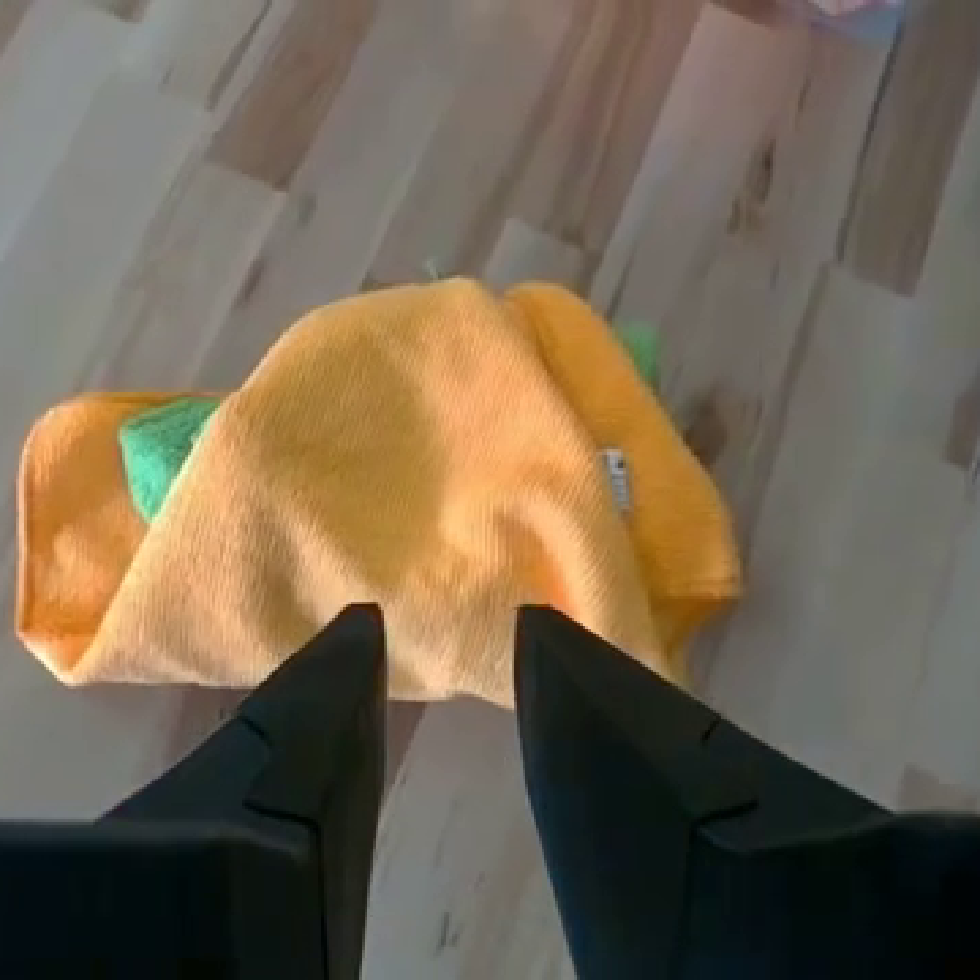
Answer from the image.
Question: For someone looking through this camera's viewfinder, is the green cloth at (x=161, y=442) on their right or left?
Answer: left

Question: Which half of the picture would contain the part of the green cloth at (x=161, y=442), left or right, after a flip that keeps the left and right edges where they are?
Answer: left

